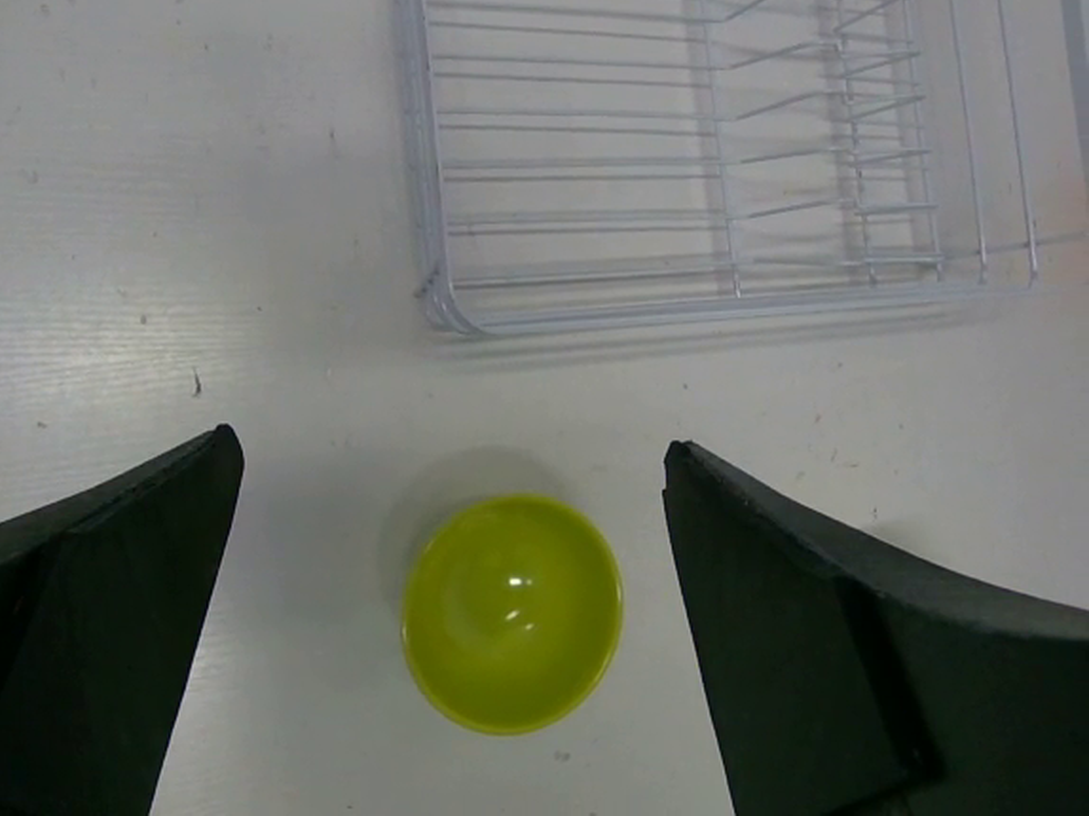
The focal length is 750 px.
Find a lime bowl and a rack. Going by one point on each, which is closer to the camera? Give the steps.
Lime bowl: at (513, 589), depth ≈ 39.1 cm
Rack: at (685, 112), depth ≈ 46.5 cm
Comparison: 39.1 < 46.5
Closer: lime bowl
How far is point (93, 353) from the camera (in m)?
0.347
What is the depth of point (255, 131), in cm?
37.7
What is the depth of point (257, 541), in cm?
36.7
